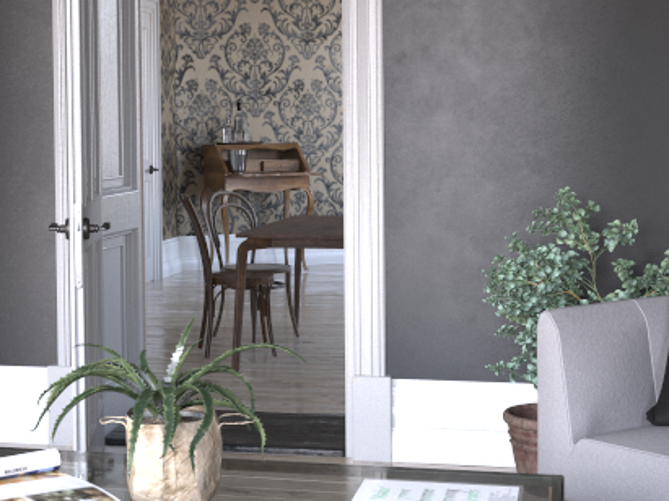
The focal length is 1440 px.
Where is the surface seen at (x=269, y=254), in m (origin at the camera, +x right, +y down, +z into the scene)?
(-0.63, 0.04, 14.01)

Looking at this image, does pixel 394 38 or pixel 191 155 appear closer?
pixel 394 38

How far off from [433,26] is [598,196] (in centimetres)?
91

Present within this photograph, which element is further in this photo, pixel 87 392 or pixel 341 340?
pixel 341 340

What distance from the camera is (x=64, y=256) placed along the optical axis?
6.03 meters

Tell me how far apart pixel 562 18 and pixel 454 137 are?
61cm

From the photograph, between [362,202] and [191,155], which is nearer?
[362,202]

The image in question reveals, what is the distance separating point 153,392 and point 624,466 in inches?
69.4

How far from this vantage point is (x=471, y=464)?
581 cm

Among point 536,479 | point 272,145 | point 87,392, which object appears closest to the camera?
point 87,392

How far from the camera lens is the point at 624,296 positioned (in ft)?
15.9

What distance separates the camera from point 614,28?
5.62 meters

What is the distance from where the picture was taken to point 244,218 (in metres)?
13.9

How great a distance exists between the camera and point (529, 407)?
526cm

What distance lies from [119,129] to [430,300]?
1.68m

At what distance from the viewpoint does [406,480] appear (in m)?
3.19

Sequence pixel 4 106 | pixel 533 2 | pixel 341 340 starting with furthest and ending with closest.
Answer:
pixel 341 340, pixel 4 106, pixel 533 2

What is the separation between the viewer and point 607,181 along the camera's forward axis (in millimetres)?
5672

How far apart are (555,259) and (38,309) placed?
2406 millimetres

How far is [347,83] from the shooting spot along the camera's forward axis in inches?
228

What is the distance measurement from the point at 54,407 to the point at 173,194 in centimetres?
749

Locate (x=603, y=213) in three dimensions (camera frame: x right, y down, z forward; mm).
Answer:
(1023, -144, 5688)

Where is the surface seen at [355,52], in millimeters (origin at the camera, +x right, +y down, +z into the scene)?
(83, -791, 5778)
